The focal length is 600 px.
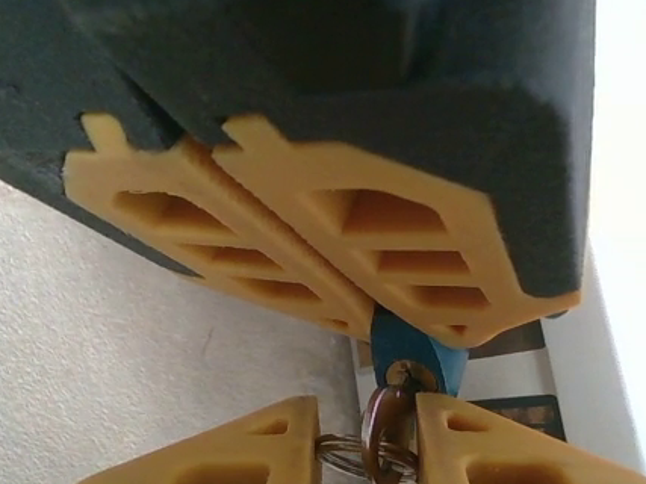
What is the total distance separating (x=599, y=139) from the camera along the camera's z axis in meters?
0.116

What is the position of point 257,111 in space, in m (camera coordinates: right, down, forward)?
(-0.004, -0.008, 0.037)

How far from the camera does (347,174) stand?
43 mm

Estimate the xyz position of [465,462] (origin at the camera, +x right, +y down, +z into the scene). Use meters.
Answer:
(0.017, 0.026, 0.072)

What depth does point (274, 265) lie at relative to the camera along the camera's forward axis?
0.068m

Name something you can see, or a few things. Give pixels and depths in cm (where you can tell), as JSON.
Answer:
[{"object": "wire ring", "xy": [345, 457]}, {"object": "padlock", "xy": [419, 359], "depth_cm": 9.0}, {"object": "key", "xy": [392, 428], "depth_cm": 9.0}]

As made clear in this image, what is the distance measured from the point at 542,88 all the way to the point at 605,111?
10.3 cm

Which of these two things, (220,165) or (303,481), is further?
(303,481)

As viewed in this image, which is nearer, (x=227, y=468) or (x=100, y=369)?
(x=227, y=468)

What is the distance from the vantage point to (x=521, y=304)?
6.4 centimetres

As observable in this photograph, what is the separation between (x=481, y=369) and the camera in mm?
119

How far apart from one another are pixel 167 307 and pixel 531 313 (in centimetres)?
10.5

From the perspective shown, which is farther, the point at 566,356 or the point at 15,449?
the point at 15,449

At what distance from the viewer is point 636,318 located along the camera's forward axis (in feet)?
0.352

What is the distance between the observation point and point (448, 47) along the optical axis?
3.2cm

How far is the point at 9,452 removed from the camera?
0.128 meters

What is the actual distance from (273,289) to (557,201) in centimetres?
4.7

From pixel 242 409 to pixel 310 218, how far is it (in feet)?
0.369
